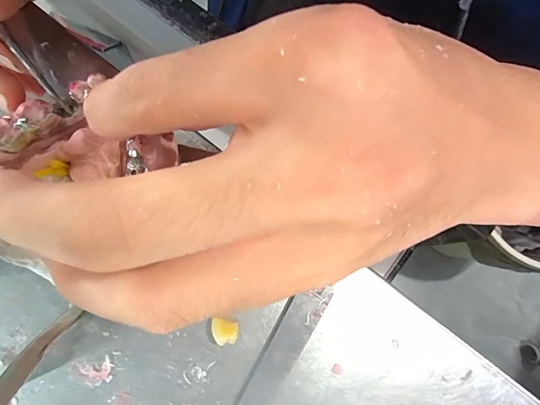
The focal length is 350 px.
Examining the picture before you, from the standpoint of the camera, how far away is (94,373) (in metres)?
0.115

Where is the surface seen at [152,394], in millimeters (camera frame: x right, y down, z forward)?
(-41, 65, 117)

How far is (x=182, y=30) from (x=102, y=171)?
24.4 cm

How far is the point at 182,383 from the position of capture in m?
0.118

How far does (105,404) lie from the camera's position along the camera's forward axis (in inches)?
4.50

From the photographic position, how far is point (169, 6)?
25.0 centimetres

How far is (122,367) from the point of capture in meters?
0.117

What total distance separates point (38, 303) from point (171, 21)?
0.272 meters

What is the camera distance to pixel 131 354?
0.118m

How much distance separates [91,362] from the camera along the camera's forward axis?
4.57 inches

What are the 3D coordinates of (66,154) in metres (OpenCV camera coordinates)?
(-0.068, -0.016, 0.109)

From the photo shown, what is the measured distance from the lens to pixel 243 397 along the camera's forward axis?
0.117 meters

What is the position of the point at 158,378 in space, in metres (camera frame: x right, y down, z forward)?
(-0.039, 0.060, 0.118)

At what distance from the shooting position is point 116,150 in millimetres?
111
